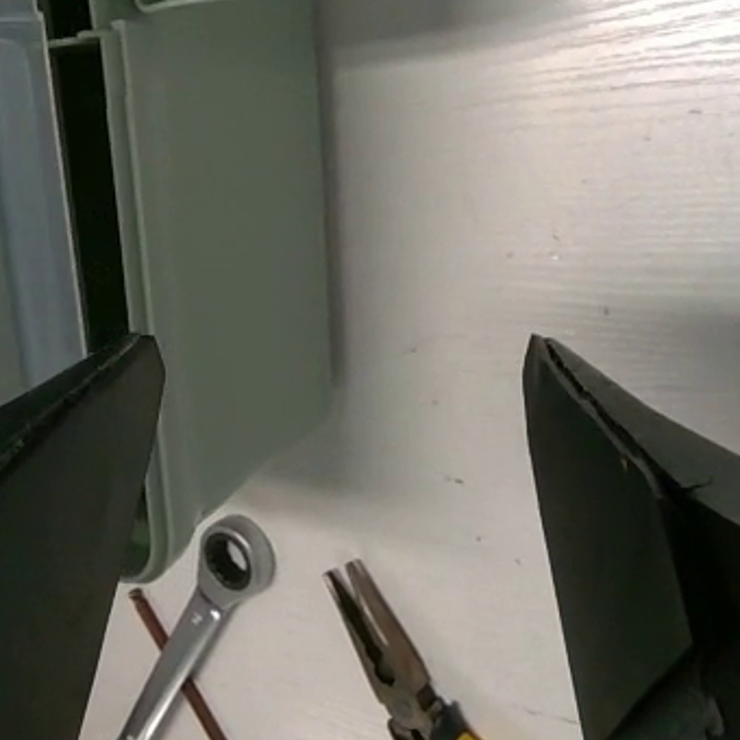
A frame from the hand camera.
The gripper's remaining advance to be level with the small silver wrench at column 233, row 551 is 2.6 in.
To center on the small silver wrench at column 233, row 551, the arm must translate left.
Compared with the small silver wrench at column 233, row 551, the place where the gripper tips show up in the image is higher.
